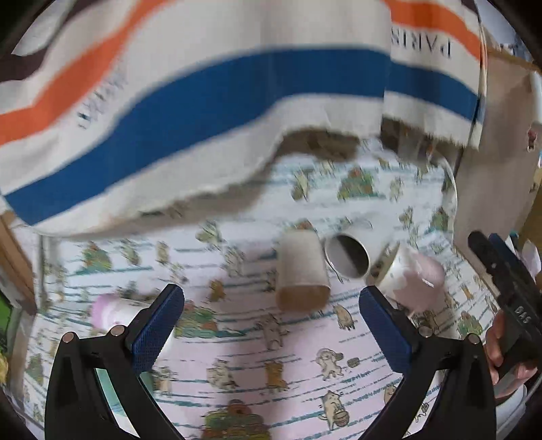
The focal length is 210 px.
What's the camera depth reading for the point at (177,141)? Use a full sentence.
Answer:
Looking through the camera, the point at (177,141) is about 14.9 cm away.
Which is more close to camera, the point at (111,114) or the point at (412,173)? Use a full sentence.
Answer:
Of the point at (111,114) and the point at (412,173), the camera is closer to the point at (111,114).
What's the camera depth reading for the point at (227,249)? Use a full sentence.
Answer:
The depth at the point at (227,249) is 34.4 cm.
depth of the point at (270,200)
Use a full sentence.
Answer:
The camera's distance to the point at (270,200) comes out to 31.6 cm.
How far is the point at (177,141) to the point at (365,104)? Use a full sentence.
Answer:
As the crow flies, the point at (177,141) to the point at (365,104) is 19.9 cm.
